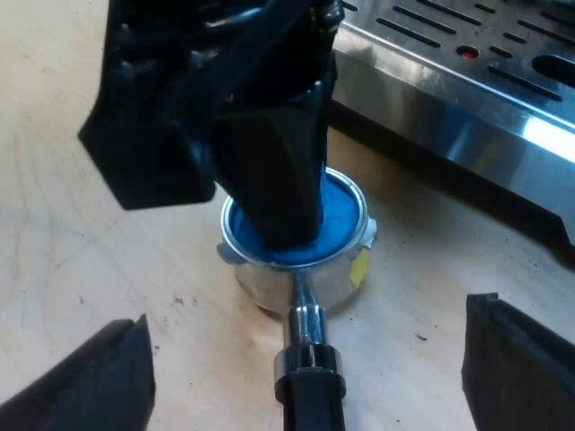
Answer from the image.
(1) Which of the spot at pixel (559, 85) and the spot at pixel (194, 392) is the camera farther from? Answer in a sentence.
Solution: The spot at pixel (559, 85) is the farther one.
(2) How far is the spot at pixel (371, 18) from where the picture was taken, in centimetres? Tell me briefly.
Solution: Maybe 28.6 centimetres.
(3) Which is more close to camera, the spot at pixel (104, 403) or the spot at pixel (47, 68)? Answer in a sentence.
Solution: It's the spot at pixel (104, 403).
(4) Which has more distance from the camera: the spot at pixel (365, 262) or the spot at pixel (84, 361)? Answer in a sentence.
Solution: The more distant is the spot at pixel (365, 262).
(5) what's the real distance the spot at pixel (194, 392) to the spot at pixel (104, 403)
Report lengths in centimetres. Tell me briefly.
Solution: Looks like 13.4 centimetres.
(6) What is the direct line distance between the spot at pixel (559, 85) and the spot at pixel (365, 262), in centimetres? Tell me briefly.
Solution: Somewhere around 12.4 centimetres.
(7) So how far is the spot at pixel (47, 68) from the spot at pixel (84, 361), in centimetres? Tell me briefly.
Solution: 30.9 centimetres or so.
